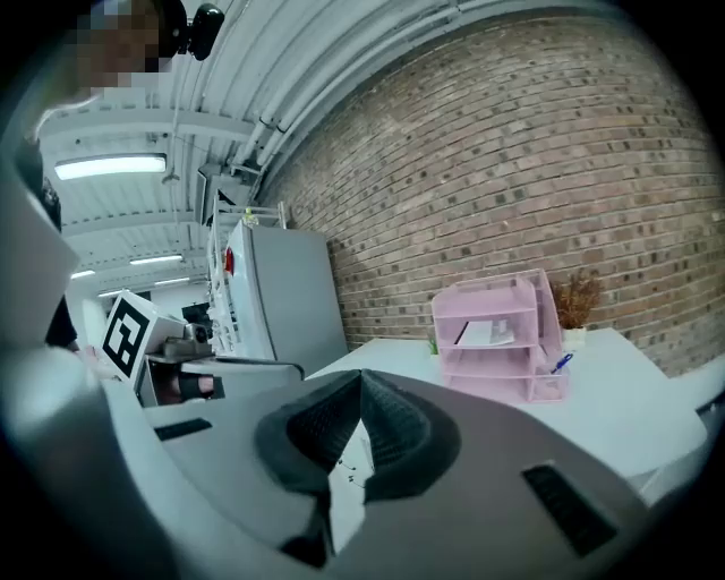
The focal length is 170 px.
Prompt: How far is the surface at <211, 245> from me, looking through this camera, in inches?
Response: 55.8 inches

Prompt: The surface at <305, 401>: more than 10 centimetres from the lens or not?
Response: No

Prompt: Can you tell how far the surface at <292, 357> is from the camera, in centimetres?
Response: 81.6 centimetres

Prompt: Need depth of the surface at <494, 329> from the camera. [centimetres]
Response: 38.7 centimetres

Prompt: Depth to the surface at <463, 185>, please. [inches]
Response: 23.9 inches

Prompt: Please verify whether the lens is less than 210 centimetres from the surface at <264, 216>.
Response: Yes

